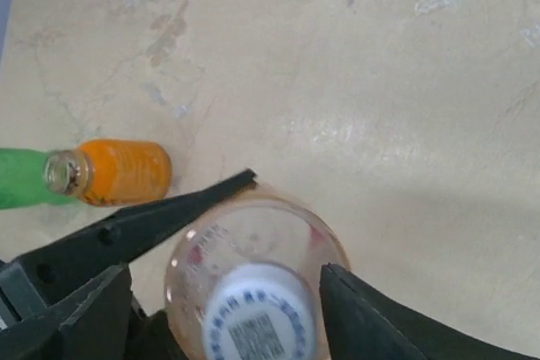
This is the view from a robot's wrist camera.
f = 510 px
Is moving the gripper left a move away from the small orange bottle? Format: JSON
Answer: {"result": false}
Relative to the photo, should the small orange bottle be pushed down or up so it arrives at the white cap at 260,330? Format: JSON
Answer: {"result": "down"}
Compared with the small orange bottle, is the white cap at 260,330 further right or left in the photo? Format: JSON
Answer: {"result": "right"}
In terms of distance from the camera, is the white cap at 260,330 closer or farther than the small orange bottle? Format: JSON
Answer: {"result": "closer"}
